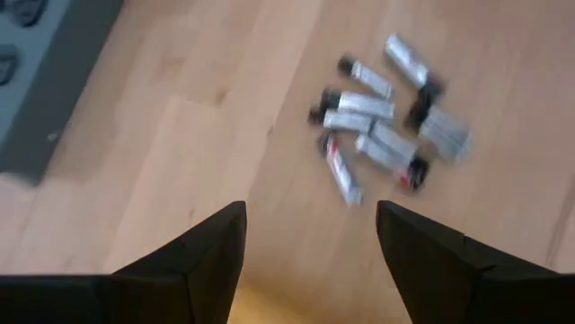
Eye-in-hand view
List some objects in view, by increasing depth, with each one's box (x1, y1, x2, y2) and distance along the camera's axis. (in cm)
- silver black battery: [385, 34, 445, 97]; 18.9 cm
- silver black battery: [356, 123, 429, 192]; 19.1 cm
- silver black battery: [320, 88, 395, 123]; 19.4 cm
- silver black battery: [308, 107, 375, 133]; 19.6 cm
- silver black battery: [338, 54, 394, 100]; 20.1 cm
- silver black battery: [318, 130, 363, 206]; 20.3 cm

